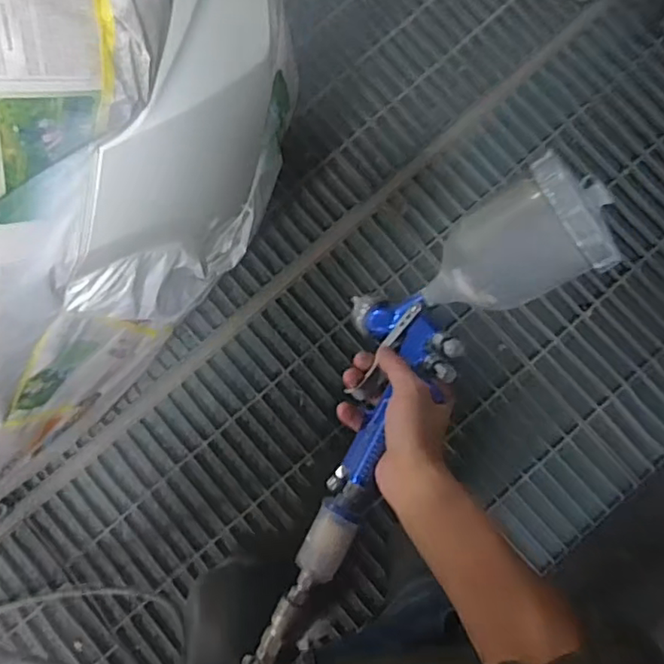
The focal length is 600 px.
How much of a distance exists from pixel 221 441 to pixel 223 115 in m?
0.846

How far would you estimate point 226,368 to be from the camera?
1.450 metres

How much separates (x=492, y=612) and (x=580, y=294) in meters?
1.157

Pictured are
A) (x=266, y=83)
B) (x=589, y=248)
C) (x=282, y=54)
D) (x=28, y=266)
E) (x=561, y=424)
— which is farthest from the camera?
(x=561, y=424)

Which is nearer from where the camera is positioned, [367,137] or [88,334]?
[88,334]

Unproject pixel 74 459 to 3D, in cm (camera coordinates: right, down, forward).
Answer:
(-62.3, 30.9, 146.0)

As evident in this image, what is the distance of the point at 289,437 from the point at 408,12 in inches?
42.33

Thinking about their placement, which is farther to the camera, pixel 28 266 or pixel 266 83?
pixel 266 83

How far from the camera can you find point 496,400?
1398 millimetres

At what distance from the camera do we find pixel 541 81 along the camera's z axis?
4.771ft

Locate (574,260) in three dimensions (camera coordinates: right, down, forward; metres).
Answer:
(0.180, -0.053, 0.448)

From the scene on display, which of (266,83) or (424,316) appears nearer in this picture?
(424,316)

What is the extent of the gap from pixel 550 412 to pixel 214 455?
0.801m

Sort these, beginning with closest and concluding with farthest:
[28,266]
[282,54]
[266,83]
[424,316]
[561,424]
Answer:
[424,316] < [28,266] < [266,83] < [282,54] < [561,424]

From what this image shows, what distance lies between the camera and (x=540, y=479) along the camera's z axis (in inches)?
54.57

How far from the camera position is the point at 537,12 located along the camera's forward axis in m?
1.455

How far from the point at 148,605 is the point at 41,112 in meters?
1.223

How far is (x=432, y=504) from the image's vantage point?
1.447ft

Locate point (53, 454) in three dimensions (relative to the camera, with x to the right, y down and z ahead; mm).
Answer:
(-674, 296, 1454)

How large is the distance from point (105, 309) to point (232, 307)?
1.938 ft

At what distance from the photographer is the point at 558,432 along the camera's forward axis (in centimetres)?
139.4

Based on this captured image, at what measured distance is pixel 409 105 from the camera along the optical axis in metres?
1.455

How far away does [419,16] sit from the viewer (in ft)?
4.842
